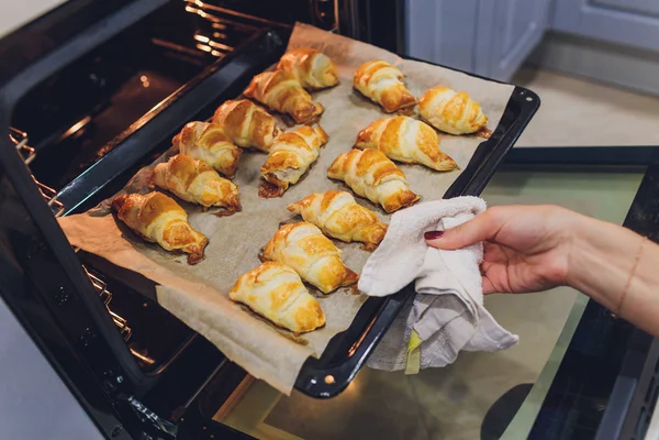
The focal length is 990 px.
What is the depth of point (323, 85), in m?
1.110
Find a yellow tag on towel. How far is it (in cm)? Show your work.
Pixel: (413, 354)
Endpoints: (412, 373), (415, 330)
Size in pixels = √((415 - 412)² + (373 - 330)²) = 43 px
Physical size ≈ 3.8 cm
Distance from the camera = focal length · physical size / size in pixels = 990 · 3.8 / 43 = 87.5 cm
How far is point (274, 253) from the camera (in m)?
0.915
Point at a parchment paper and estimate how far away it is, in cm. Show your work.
Pixel: (268, 216)
Endpoints: (166, 308), (462, 74)
Size in pixels = √((462 - 166)² + (308 - 74)²) = 377 px
Physical size ≈ 35.6 cm
Distance from the camera = focal length · physical size / size in pixels = 990 · 35.6 / 377 = 93.5 cm
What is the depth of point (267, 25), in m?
1.184
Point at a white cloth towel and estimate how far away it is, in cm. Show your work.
Pixel: (436, 289)
Endpoints: (425, 204), (436, 366)
Size in pixels = √((436 - 425)² + (366 - 204)²) = 162 px
Physical size ≈ 14.2 cm
Distance from the camera = focal length · physical size / size in pixels = 990 · 14.2 / 162 = 86.8 cm
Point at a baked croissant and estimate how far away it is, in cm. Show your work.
Pixel: (405, 142)
Endpoints: (361, 130), (455, 162)
Size in pixels = √((455 - 361)² + (162 - 130)²) = 99 px
Physical size ≈ 10.1 cm
Distance from the camera = focal length · physical size / size in pixels = 990 · 10.1 / 99 = 101.0 cm
